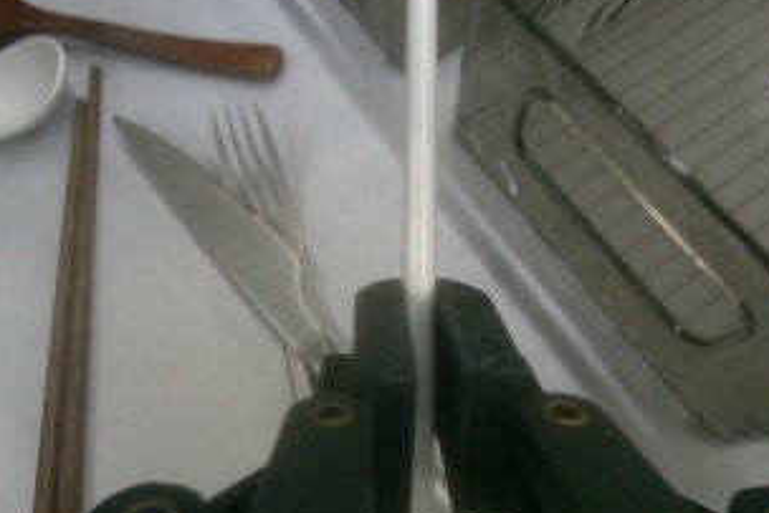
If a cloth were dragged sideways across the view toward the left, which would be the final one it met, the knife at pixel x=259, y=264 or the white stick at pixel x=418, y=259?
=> The knife.
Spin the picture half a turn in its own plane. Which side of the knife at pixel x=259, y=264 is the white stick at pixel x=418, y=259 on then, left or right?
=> Left.
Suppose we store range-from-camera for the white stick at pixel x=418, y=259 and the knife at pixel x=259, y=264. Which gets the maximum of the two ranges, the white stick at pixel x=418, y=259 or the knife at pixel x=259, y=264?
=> The knife.
